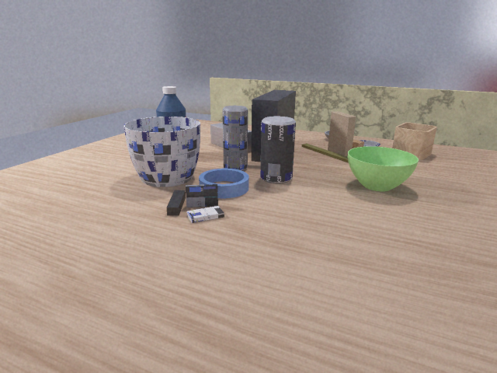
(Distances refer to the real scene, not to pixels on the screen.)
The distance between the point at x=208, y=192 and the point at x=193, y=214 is 5.4 centimeters.
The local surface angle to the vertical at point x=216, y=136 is 0°.
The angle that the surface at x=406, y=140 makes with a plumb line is 0°.
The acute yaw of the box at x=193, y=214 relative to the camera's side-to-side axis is 24°.
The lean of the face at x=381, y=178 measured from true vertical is 26°.
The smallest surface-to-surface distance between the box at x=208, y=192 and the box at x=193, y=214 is 1.4 centimeters.
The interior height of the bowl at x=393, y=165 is 6.1 centimeters.
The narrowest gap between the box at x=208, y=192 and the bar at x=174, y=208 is 0.7 centimeters.
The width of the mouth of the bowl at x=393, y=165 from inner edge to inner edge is 12.3 centimeters.
